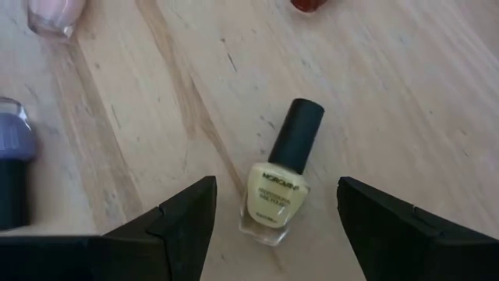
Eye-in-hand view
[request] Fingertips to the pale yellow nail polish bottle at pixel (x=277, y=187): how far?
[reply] 0.005 metres.
